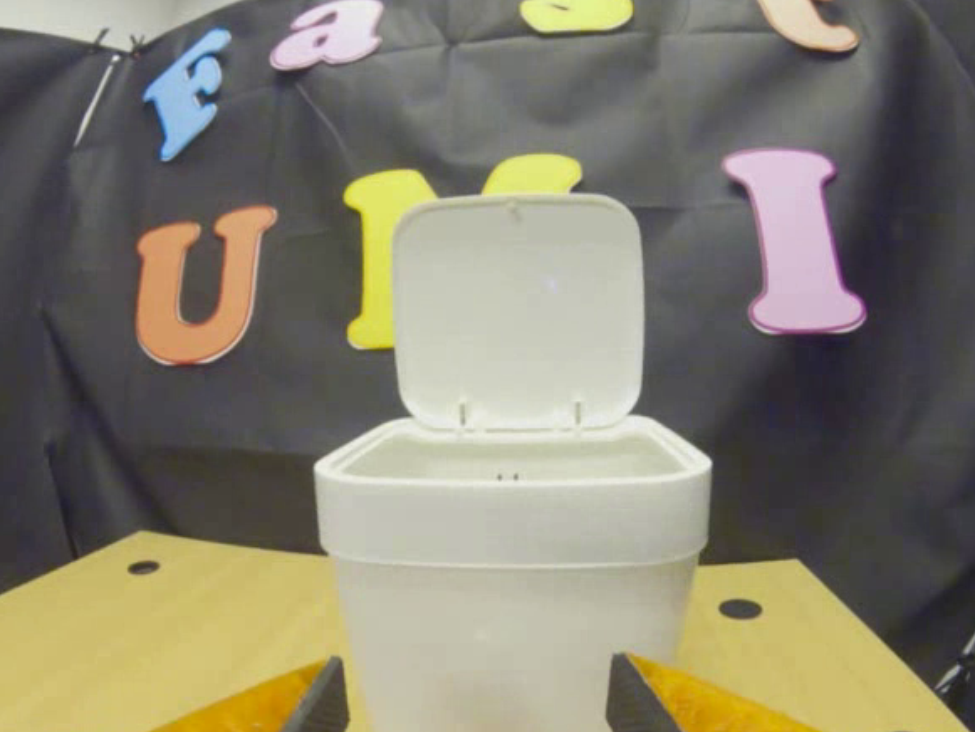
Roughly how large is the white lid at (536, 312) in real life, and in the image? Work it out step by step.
True size: about 19.3 cm
Edges: (395, 312), (643, 312)
Size in pixels = 643 - 395 = 248 px
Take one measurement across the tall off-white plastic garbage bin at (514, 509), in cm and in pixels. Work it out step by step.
True size: about 18.4 cm
Edges: (319, 501), (707, 501)
Size in pixels = 707 - 319 = 388 px
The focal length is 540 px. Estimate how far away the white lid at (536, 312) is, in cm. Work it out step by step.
Distance = focal length * true size / size in pixels = 540 * 19.3 / 248 = 42.0 cm
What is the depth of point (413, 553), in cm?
24.4
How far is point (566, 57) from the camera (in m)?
0.646
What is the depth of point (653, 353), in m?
0.666
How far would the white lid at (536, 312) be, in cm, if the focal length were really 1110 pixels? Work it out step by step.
Distance = focal length * true size / size in pixels = 1110 * 19.3 / 248 = 86.4 cm
